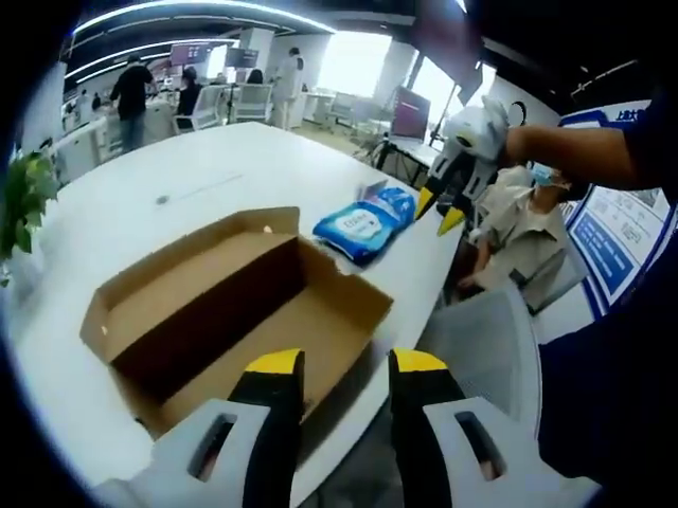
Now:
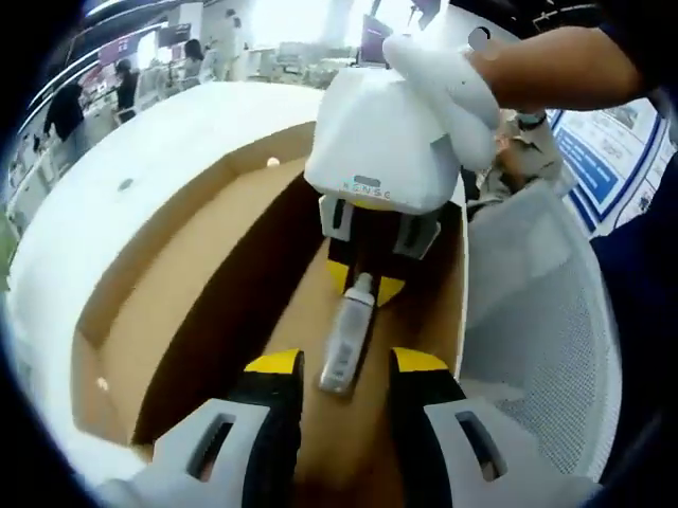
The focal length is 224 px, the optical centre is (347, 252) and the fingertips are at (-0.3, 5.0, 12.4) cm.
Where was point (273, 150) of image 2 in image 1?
[271, 221]
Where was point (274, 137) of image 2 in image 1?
[275, 210]
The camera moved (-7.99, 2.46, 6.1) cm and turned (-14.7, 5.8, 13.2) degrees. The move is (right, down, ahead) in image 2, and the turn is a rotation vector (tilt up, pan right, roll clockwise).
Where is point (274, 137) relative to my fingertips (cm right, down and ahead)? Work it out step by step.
In image 1: (275, 210)
Lens distortion: noticeable, but triangulation still works here
With the camera's turn undone = (275, 210) rotated by (14.7, -5.8, -13.2) degrees = (226, 167)
Disparity in x = 226 - 274 = -48 px
Pixels from centre = 226 - 347 = -121 px
Depth = (focal length · move right - pixels from centre · move ahead) / disparity = (224 · (-7.99) - (-121) · 6.1) / (-48) = (-1789.76 - (-738.1)) / (-48) = -1051.66 / (-48) = 21.9 cm
Right of the camera ≈ -8.2 cm
Down from the camera ≈ -13.0 cm
Offset = (right, down, depth) - fingertips = (-8.2, -13.0, 21.9) - (-0.3, 5.0, 12.4) = (-7.9, -18.0, 9.5) cm
If I closed now, would that point be between the fingertips? no
